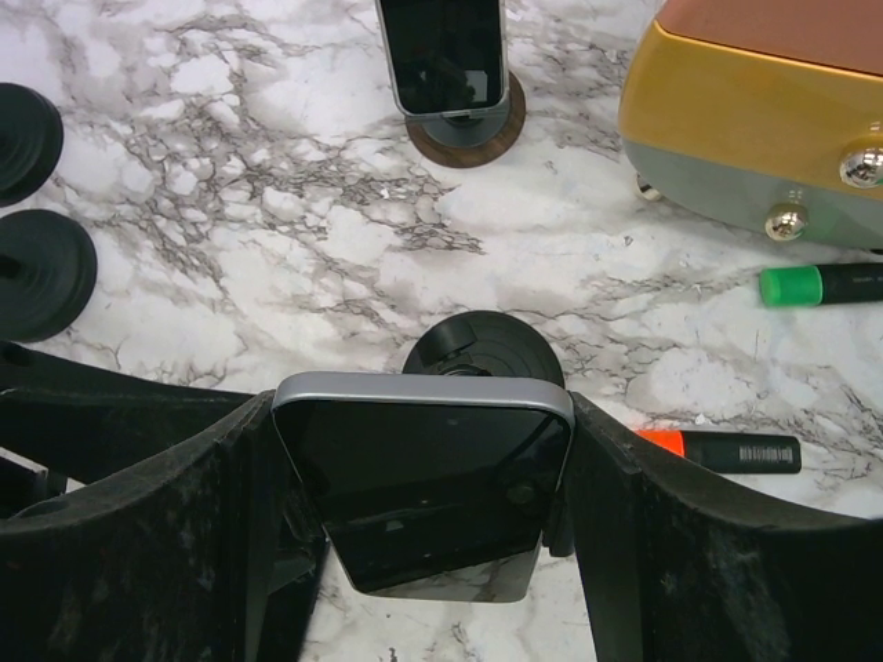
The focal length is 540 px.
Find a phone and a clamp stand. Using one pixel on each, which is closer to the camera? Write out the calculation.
Phone: at (446, 51), depth ≈ 33.0 cm
Clamp stand: at (467, 141), depth ≈ 40.8 cm
Comparison: 33.0 < 40.8
Answer: phone
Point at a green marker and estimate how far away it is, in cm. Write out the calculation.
Pixel: (825, 283)
Opposite edges: (820, 265), (822, 303)
Apparent size = √((822 - 820)² + (303 - 265)²) = 38 px
True size ≈ 2.6 cm
Distance = focal length × true size / apparent size = 540 × 2.6 / 38 = 36.9 cm
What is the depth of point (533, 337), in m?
0.369
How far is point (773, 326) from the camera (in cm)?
36.5
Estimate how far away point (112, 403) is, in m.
0.159
